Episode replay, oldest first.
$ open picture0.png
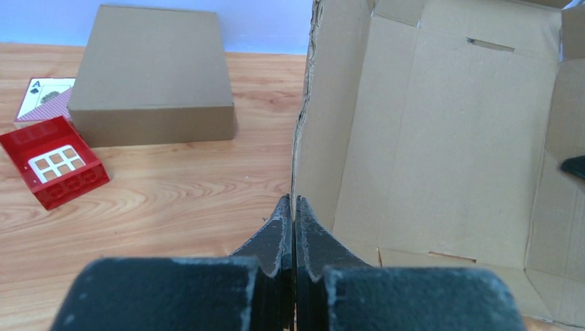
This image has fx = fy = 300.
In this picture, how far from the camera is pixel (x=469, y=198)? around 34.8 cm
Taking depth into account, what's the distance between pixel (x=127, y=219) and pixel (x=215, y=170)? around 11.3 cm
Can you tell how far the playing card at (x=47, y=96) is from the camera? around 37.8 cm
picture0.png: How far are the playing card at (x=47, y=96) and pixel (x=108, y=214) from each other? around 19.5 cm
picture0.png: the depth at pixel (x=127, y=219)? around 31.5 cm
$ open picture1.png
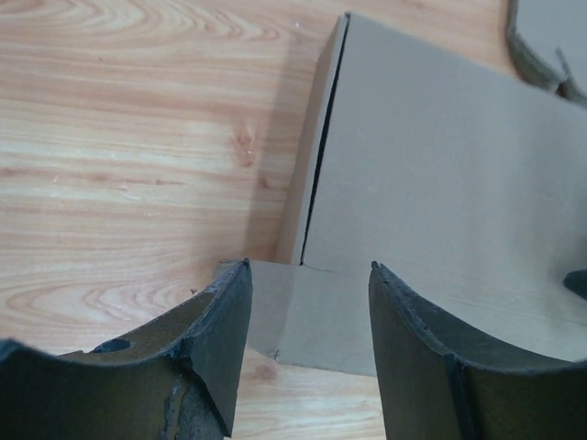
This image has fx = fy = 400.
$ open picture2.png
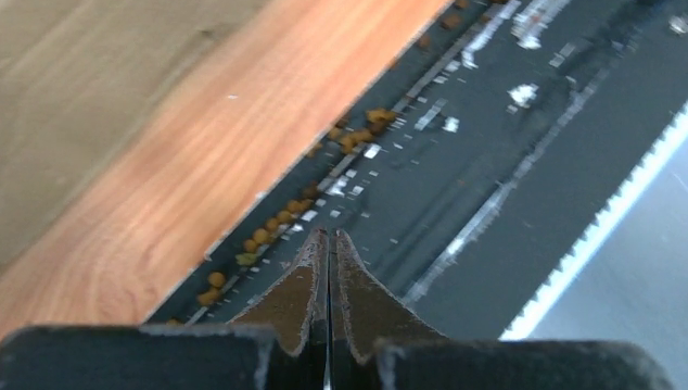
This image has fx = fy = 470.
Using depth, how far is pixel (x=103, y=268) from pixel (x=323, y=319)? around 13.7 cm
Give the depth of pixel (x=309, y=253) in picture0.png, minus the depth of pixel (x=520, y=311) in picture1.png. -19.8 cm
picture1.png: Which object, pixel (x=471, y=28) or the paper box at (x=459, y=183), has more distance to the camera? pixel (x=471, y=28)
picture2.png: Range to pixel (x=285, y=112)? around 20.1 cm
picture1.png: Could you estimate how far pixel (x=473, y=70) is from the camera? around 29.7 cm
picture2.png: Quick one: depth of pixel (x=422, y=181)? around 22.3 cm
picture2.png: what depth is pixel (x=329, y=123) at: around 20.8 cm
